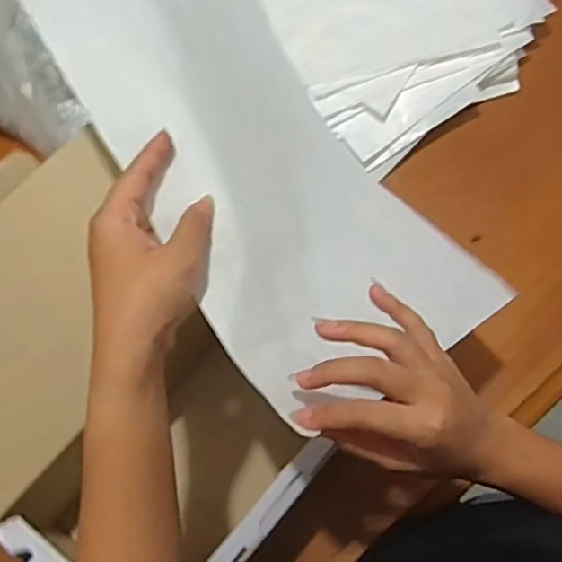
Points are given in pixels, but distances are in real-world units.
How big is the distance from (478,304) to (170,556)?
0.860 ft

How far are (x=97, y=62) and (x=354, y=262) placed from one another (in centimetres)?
20.0

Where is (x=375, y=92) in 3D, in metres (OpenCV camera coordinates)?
(0.091, -0.173, 0.597)

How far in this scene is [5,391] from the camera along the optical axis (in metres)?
0.47

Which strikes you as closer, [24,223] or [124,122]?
[124,122]

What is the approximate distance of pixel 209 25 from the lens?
0.48 m

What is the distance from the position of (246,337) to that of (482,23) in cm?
43.1

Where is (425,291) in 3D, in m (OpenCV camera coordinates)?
(0.105, 0.008, 0.441)

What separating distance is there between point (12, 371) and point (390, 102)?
1.284 ft

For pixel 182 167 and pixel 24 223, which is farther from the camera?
pixel 24 223

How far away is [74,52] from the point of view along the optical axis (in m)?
0.41

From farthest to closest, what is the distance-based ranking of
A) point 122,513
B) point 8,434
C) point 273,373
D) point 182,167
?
point 8,434, point 182,167, point 273,373, point 122,513

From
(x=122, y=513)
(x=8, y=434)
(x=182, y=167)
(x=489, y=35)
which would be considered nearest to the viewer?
(x=122, y=513)

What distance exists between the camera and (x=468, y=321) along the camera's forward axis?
1.399 ft

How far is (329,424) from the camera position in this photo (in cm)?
32.8

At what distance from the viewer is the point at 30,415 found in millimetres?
469

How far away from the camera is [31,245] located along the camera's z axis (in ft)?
1.57

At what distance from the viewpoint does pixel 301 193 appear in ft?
1.54

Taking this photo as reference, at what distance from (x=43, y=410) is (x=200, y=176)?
0.21 m

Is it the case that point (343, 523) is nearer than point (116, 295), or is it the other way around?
point (116, 295)

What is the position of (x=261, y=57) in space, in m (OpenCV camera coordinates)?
(-0.011, -0.172, 0.517)

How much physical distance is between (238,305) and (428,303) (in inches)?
5.57

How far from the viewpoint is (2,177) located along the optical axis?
1.571 ft
